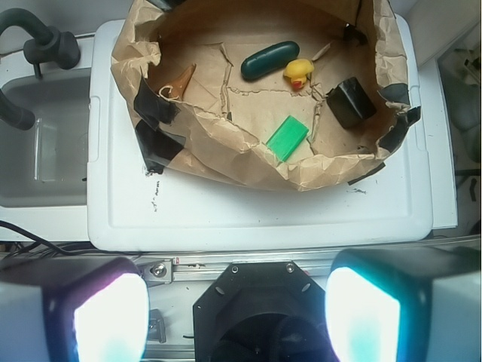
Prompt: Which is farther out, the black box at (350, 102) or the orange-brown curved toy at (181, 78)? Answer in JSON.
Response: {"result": "orange-brown curved toy"}

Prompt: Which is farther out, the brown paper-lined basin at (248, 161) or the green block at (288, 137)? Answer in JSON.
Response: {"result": "green block"}

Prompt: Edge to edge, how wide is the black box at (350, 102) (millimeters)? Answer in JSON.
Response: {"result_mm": 41}

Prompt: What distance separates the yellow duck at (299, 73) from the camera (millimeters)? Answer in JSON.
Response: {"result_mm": 280}

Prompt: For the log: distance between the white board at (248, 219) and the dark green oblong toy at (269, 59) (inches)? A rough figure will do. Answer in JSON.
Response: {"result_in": 7}

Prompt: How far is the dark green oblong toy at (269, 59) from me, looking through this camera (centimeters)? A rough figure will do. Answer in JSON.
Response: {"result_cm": 29}

